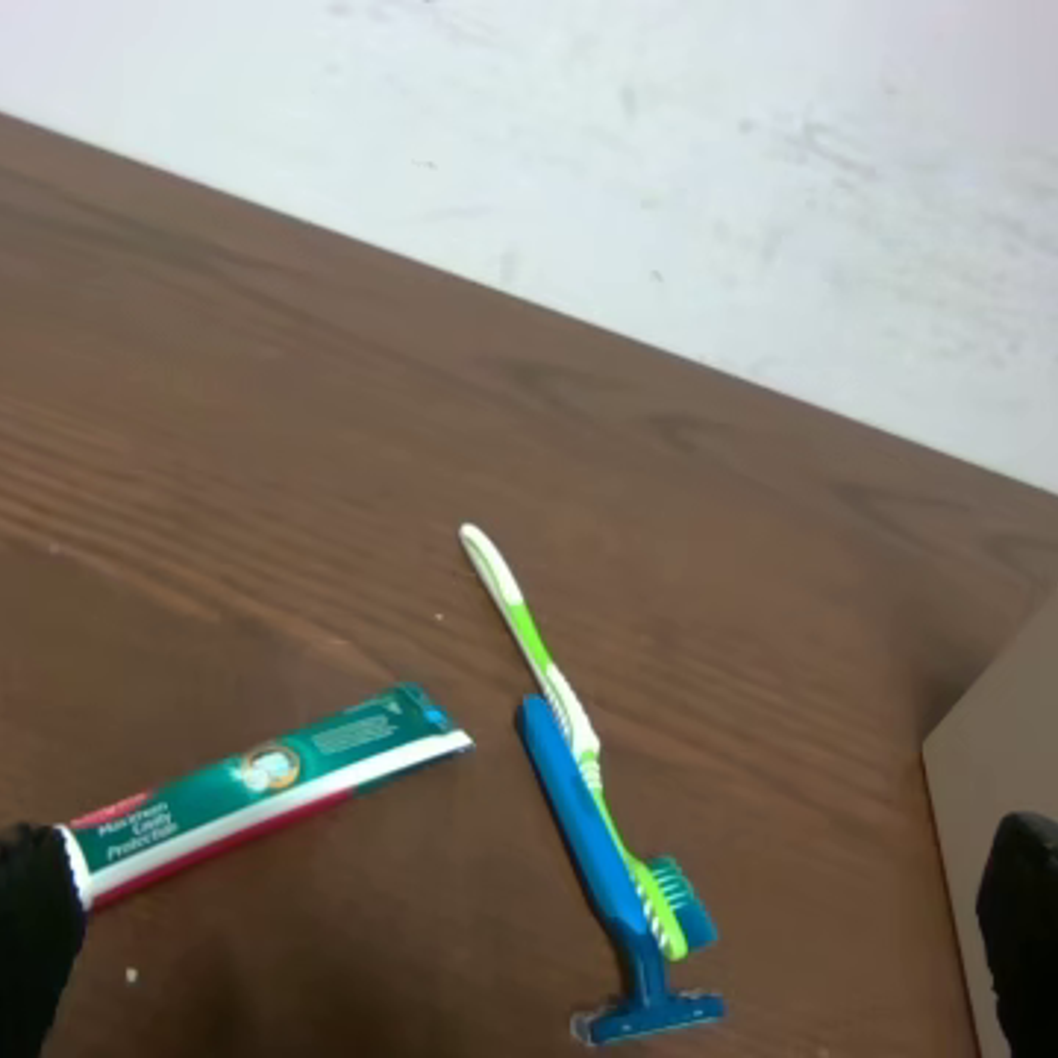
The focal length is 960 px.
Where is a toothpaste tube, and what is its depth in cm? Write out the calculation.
Location: (177, 824)
Endpoints: (246, 752), (279, 828)
Span in the image = √((279 - 246)² + (828 - 752)²) = 83 px
Real span ≈ 2.2 cm
Depth = focal length · real span / span in the image = 960 · 2.2 / 83 = 25.4 cm
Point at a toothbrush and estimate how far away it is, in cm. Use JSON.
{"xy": [671, 909], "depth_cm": 27.2}
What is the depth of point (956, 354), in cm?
58.1
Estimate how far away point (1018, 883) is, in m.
0.089
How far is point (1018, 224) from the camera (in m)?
0.534
